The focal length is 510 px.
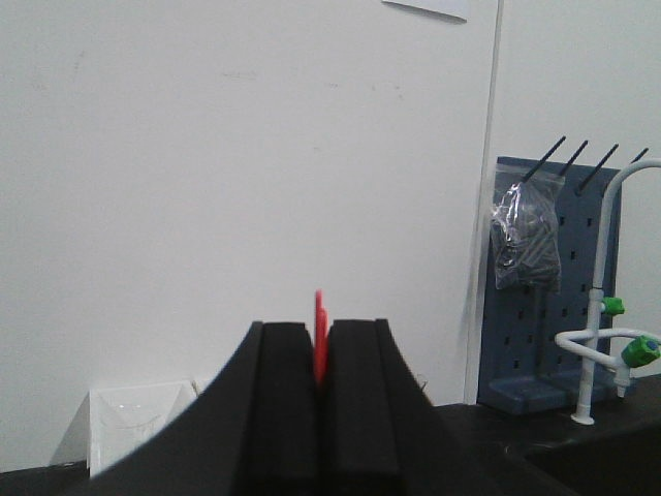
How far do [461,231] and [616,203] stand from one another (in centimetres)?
45.7

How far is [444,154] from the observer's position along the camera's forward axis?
1054 mm

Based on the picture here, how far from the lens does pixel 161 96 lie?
80.8cm

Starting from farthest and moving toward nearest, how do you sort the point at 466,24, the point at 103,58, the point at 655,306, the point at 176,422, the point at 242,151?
the point at 655,306, the point at 466,24, the point at 242,151, the point at 103,58, the point at 176,422

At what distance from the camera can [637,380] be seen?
1.340 metres

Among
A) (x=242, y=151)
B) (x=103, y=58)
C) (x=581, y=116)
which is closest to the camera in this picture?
(x=103, y=58)

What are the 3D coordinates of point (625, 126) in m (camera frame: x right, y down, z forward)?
(0.763, -0.251, 1.277)

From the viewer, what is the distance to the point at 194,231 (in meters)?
0.849

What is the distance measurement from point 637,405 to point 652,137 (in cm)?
67.1

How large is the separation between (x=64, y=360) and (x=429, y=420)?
82.7cm

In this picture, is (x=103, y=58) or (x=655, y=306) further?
(x=655, y=306)

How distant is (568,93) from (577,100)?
3.6cm

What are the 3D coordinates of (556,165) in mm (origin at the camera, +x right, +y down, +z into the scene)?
(529, -137, 1141)

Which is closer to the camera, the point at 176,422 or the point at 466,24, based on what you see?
the point at 176,422

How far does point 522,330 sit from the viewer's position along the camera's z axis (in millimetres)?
1156

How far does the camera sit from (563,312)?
3.970ft

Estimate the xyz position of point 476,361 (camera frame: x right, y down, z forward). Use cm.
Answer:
(34.7, 29.6, 112.7)

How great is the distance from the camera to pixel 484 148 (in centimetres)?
109.8

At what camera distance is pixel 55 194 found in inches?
29.82

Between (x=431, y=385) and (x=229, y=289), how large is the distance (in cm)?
50.3

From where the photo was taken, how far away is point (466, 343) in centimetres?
112.8

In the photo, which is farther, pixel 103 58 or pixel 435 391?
pixel 435 391

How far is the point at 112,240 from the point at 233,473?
2.605ft
